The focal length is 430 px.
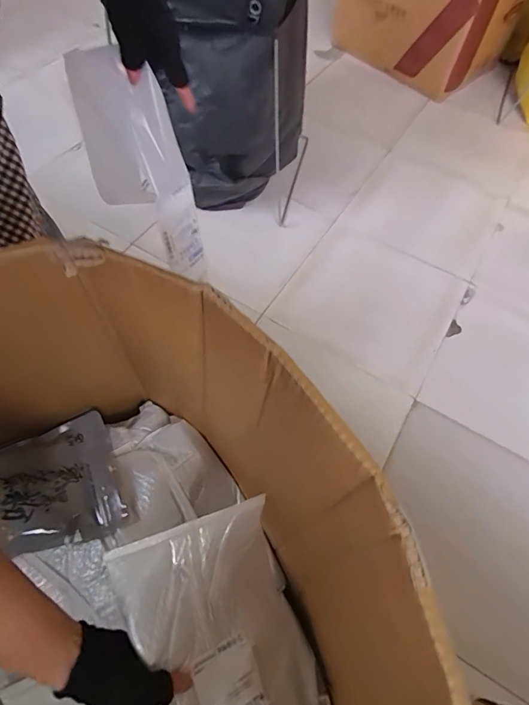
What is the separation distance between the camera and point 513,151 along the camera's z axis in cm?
171.0

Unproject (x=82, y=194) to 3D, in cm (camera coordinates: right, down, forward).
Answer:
(-65.5, -56.7, 153.8)

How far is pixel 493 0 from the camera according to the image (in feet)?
5.15

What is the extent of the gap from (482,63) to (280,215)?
4.207 feet

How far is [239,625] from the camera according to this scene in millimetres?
503

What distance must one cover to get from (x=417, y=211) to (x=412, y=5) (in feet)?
2.89

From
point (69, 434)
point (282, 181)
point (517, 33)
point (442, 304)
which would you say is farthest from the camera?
point (517, 33)

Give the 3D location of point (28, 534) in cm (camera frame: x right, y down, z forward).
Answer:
(-31.7, 24.5, 57.4)

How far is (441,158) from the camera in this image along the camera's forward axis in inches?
66.22

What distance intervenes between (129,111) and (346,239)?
103.6cm

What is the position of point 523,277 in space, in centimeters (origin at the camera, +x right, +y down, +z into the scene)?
(85.5, -24.6, 140.9)

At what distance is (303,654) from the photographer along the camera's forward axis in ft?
1.82

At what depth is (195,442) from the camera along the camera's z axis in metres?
0.67

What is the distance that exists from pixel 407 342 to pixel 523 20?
163.7cm

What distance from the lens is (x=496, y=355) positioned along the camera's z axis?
128.0cm

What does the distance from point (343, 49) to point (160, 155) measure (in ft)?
6.17

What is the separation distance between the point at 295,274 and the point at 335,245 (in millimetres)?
190

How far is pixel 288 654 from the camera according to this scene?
53.0cm

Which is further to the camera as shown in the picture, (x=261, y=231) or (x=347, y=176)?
(x=347, y=176)

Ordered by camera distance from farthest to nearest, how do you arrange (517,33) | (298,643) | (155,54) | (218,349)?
(517,33)
(298,643)
(155,54)
(218,349)

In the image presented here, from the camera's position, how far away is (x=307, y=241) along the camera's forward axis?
141.8cm

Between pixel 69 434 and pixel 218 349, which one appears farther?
pixel 69 434

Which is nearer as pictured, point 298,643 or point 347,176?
point 298,643
